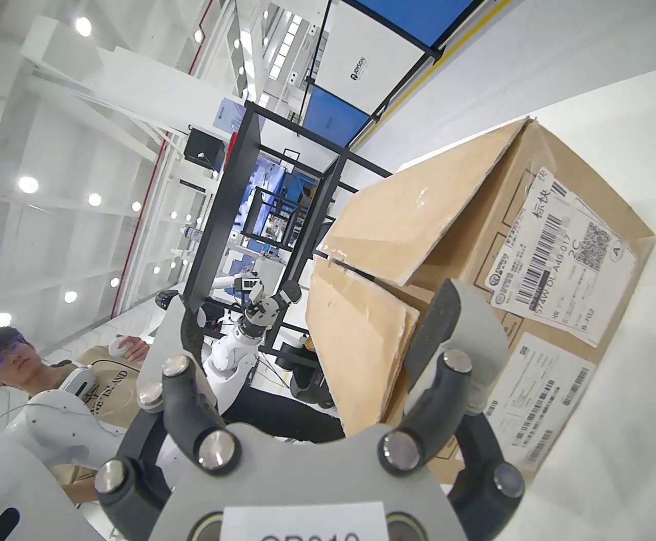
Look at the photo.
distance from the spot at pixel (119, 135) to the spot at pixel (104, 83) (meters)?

I get 0.98 m.

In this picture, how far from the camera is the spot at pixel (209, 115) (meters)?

3.46 m from the camera.

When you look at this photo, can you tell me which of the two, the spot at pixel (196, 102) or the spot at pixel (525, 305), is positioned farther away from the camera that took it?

The spot at pixel (196, 102) is further.

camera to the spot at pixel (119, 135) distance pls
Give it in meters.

Looks like 3.98 m.

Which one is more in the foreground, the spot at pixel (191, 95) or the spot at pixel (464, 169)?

Going with the spot at pixel (464, 169).

